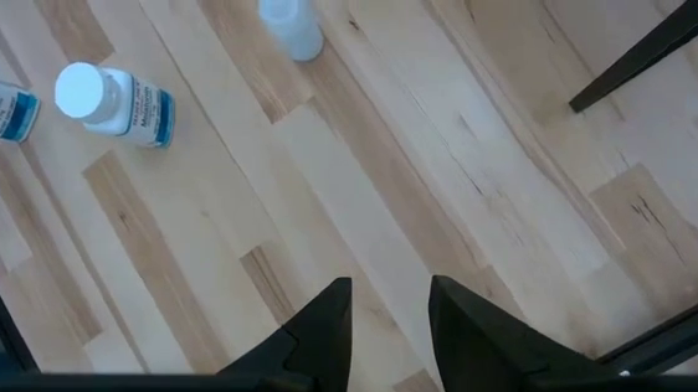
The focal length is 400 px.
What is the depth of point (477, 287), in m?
0.31
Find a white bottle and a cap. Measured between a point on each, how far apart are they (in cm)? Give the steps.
White bottle: at (123, 109), depth ≈ 29.6 cm
Cap: at (82, 99), depth ≈ 27.7 cm
Offset across the image ≈ 1.8 cm
Depth offset = 29.6 - 27.7 = 1.9 cm
Straight-line distance = √(offset across the image² + depth offset²) = √(1.8² + 1.9²) = 2.6 cm
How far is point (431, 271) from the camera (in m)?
0.32
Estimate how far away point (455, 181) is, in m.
0.32
